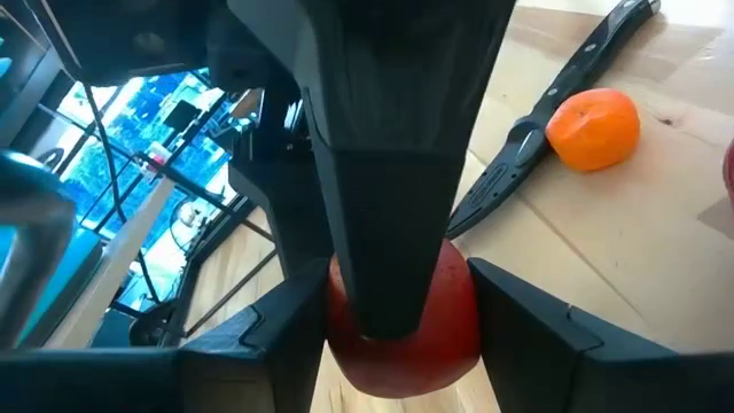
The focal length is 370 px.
Operator: If the gripper were lined up over the small orange at pixel (x=592, y=130) but meant to reach the red pomegranate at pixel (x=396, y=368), which way should it shift in the image, right or left?
Robot: left
Operator: Loading items starting from the right side of the image, is the red pomegranate loaded before or after the small orange at pixel (x=592, y=130)?
Robot: after
Operator: A graduated filter darkens the photo progressively toward its bottom edge. Which of the small orange at pixel (x=592, y=130) or the red pomegranate gets darkened more?
Robot: the red pomegranate
Operator: Is `depth(the red pomegranate) - depth(the small orange at pixel (x=592, y=130))` positive or negative?
Robot: negative
Operator: Suppose a laser rangefinder on the camera measures both. Which reflection returns later, the red pomegranate or the small orange at pixel (x=592, y=130)?
Robot: the small orange
